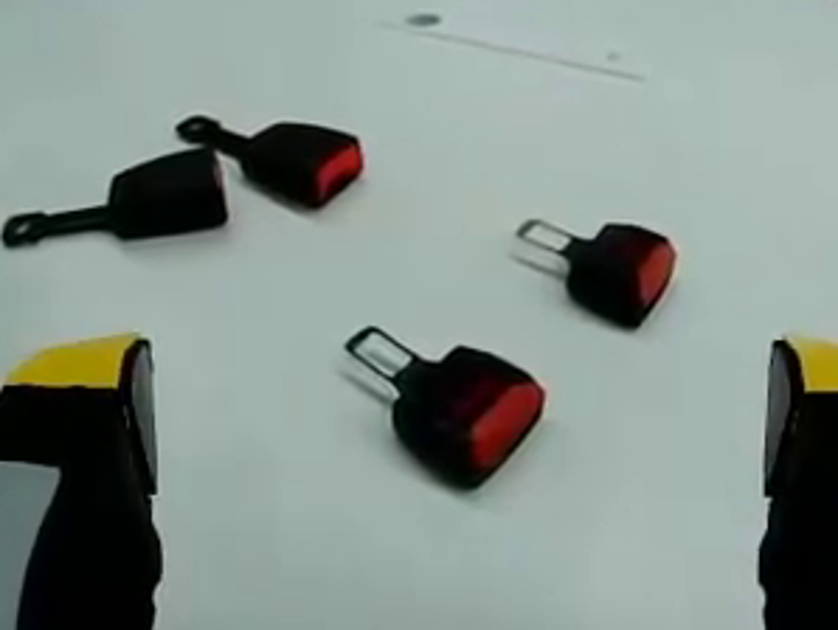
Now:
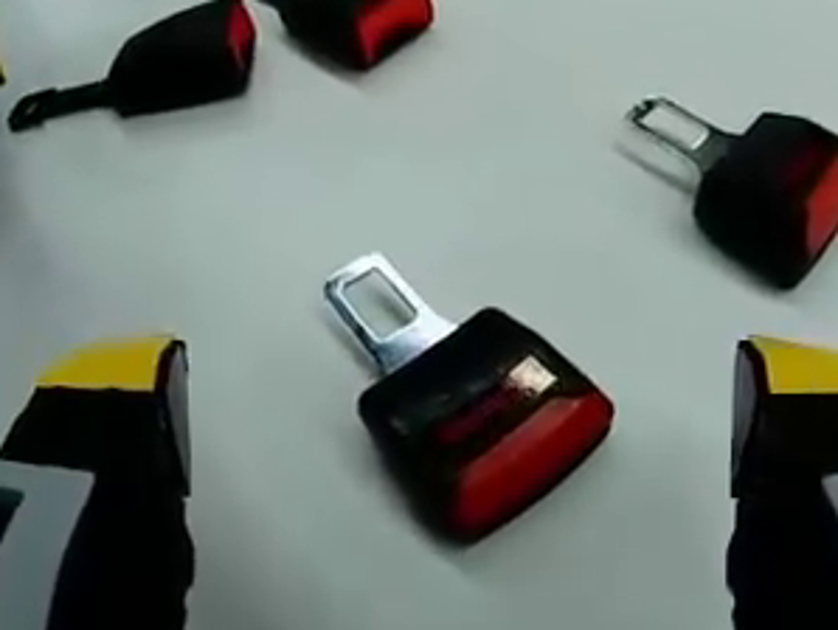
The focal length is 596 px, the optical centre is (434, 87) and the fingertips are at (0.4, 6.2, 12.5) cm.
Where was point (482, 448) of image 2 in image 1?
[477, 418]
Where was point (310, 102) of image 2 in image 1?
[279, 231]
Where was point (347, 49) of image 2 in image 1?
[303, 192]
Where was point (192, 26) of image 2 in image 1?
[175, 170]
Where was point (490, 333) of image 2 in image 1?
[466, 357]
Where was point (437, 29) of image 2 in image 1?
[365, 176]
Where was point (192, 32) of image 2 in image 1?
[177, 175]
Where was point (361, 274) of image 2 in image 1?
[367, 335]
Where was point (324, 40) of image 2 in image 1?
[281, 184]
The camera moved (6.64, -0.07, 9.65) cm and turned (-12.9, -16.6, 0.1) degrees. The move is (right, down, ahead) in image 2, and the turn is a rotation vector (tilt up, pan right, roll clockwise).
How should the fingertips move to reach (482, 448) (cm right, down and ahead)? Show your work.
Match in image 1: (477, 418)
Lens distortion: large, but it mostly cancels out here
Corrected for the turn = (477, 418) rotated by (12.9, 16.6, -0.1) degrees = (648, 273)
Disparity in y = 273 - 448 = -175 px
Pixels from centre = 273 - 87 = 186 px
Depth = (focal length * move down - pixels from centre * move ahead) / disparity = (596 * (-0.07) - 186 * 9.65) / (-175) = (-41.72 - 1794.9) / (-175) = -1836.62 / (-175) = 10.5 cm
Right of the camera: about 1.0 cm
Down from the camera: about 7.4 cm
Offset = (right, down, depth) - fingertips = (1.0, 7.4, 10.5) - (0.4, 6.2, 12.5) = (0.6, 1.2, -2.0) cm
Is that point where the fingertips would close? maybe
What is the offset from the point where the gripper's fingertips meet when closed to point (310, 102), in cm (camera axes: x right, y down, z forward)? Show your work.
Match in image 1: (279, 231)
Lens distortion: small
Corrected for the turn = (279, 231) rotated by (12.9, 16.6, -0.1) degrees = (458, 91)
Disparity in x = 458 - 310 = 148 px
Pixels from centre = 458 - 434 = 24 px
Depth = (focal length * move right - pixels from centre * move ahead) / disparity = (596 * 6.64 - 24 * 9.65) / 148 = (3957.44 - 231.6) / 148 = 3725.84 / 148 = 25.2 cm
Right of the camera = (x - centre x) * depth / focal length = (310 - 434) * 25.2 / 596 = -5.2 cm
Down from the camera = (y - centre y) * depth / focal length = (102 - 87) * 25.2 / 596 = 0.6 cm
Offset = (right, down, depth) - fingertips = (-5.2, 0.6, 25.2) - (0.4, 6.2, 12.5) = (-5.6, -5.6, 12.7) cm
Is that point where the fingertips would close? no
